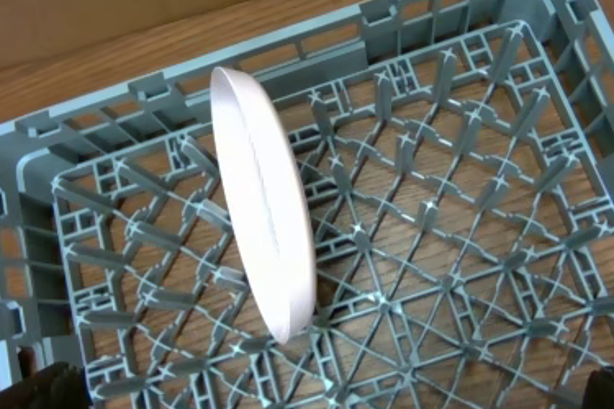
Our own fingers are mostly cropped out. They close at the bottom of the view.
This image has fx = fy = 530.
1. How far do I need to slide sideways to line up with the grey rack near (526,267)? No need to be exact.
156 mm to the right, approximately.
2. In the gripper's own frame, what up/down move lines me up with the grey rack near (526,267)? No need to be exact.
Move 162 mm down.
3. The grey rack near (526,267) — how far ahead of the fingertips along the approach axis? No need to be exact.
Approx. 304 mm.
